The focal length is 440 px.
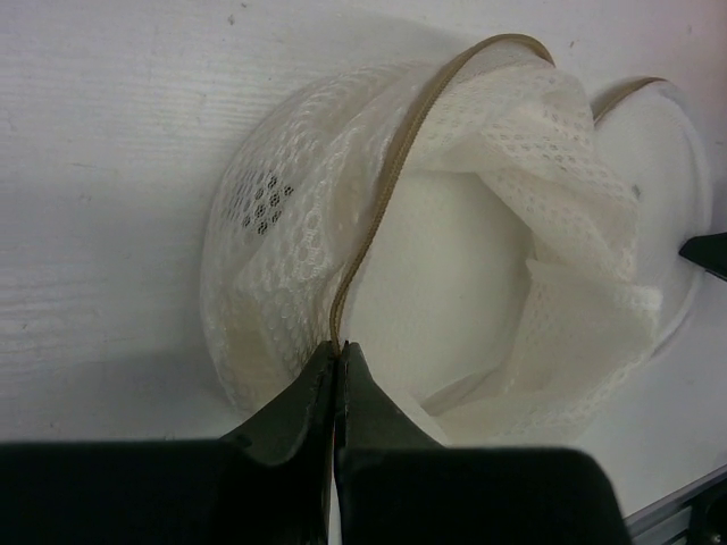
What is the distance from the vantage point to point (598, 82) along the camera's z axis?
8.88 inches

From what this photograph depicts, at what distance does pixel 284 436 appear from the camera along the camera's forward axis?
0.075 metres

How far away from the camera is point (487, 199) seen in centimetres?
20.4

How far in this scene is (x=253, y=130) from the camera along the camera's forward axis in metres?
0.149

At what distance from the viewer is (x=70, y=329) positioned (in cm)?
13.5

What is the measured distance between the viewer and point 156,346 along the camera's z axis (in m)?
0.148

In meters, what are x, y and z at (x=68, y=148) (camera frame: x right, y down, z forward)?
(-0.087, -0.037, 0.126)

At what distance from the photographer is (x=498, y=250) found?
214 mm

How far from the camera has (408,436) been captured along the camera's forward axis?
76 mm

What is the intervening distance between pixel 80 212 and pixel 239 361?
0.065 metres

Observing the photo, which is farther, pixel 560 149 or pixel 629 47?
pixel 629 47

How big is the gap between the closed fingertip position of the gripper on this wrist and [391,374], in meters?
0.055

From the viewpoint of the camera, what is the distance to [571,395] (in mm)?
200

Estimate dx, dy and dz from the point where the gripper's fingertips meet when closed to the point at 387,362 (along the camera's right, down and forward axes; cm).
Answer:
(1.6, 1.4, 4.7)

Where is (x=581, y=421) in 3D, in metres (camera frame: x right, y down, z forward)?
(0.095, 0.066, 0.199)

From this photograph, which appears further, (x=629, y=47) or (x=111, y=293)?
(x=629, y=47)

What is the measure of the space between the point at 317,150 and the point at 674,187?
0.253m

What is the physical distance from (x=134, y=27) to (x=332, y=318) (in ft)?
0.342

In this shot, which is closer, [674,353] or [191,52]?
[191,52]

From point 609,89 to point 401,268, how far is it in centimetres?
15.3

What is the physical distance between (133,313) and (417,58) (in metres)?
0.140

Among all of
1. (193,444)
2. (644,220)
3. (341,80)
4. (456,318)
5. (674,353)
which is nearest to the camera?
(193,444)

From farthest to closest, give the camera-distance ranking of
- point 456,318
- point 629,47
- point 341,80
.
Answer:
point 629,47
point 456,318
point 341,80

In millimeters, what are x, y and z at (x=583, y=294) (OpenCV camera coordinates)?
(96, 8, 198)

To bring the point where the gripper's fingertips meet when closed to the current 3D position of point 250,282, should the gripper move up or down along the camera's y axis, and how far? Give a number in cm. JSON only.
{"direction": "up", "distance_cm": 2.3}

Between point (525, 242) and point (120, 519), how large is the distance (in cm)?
21.5

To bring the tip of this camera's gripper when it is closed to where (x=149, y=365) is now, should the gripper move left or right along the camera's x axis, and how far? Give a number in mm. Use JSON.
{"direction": "left", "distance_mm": 66}
